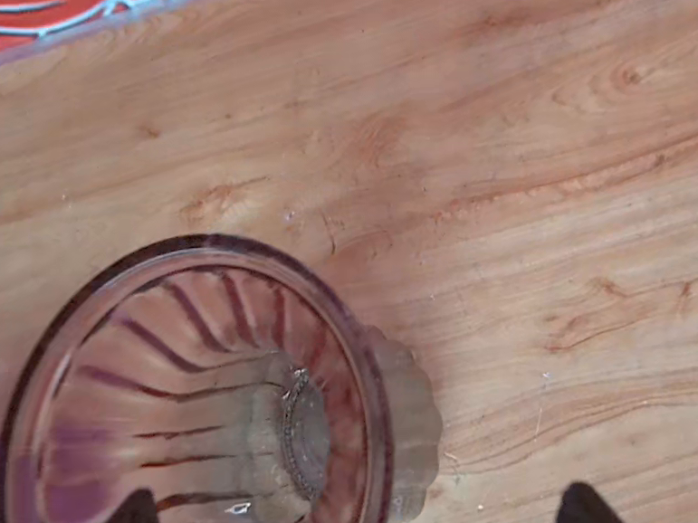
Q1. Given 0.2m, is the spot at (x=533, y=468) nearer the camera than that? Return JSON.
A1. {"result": false}

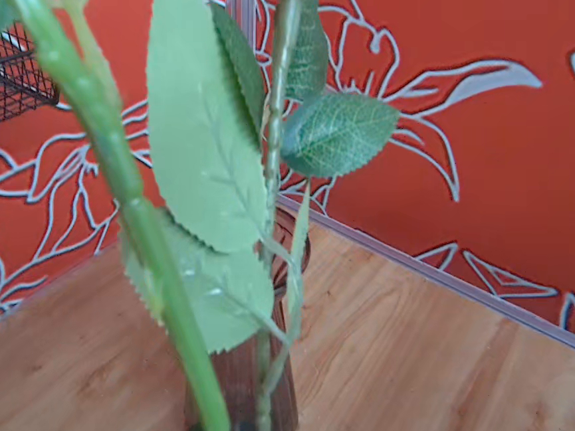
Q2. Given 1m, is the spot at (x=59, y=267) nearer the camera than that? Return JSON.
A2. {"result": true}

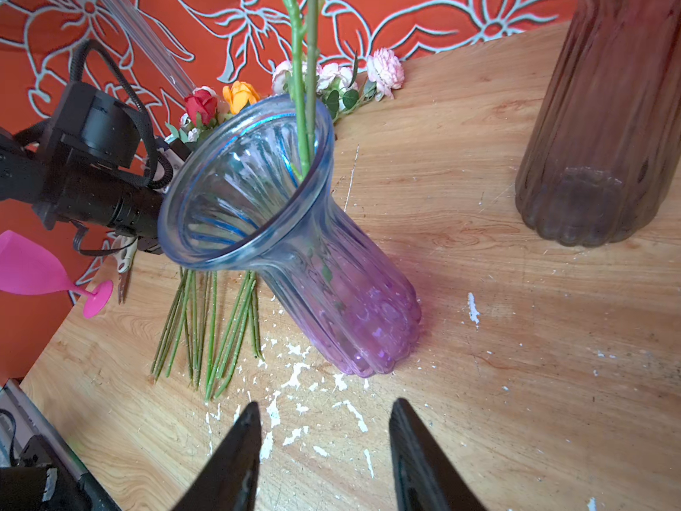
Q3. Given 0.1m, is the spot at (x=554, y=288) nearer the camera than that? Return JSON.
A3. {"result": false}

